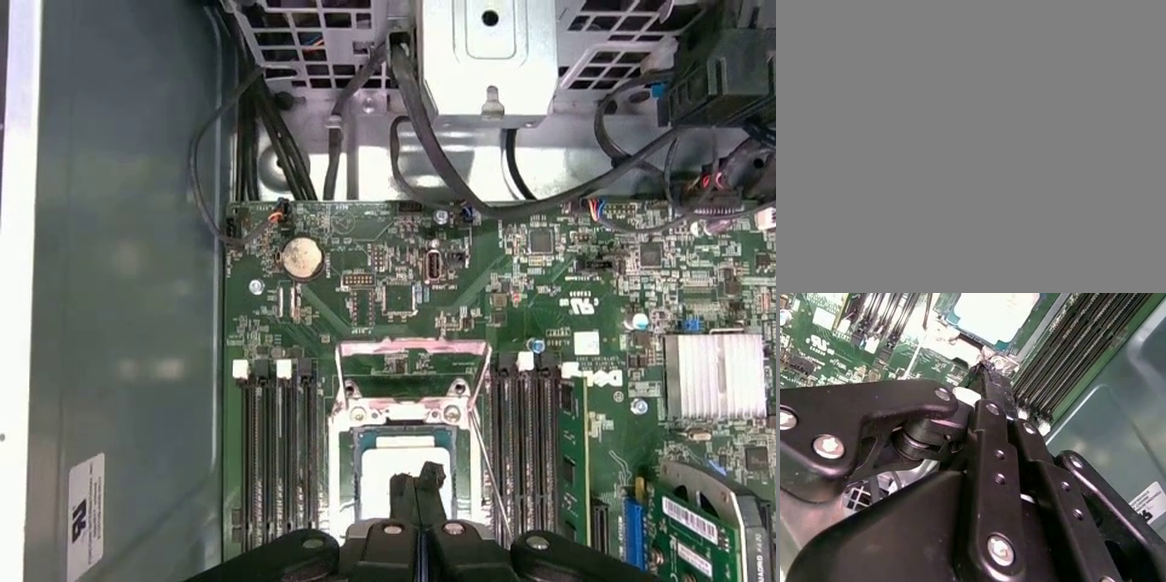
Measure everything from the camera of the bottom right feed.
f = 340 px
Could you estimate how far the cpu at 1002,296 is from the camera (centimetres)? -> Close to 20.2 cm.
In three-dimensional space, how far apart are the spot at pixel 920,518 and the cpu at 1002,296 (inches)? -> That's roughly 6.6 in.
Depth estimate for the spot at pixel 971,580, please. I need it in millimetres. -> 64 mm from the camera.
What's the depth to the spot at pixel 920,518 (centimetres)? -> 7.4 cm.
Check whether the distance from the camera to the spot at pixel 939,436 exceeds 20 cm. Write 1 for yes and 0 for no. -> 0
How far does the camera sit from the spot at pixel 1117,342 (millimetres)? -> The spot at pixel 1117,342 sits about 226 mm away.
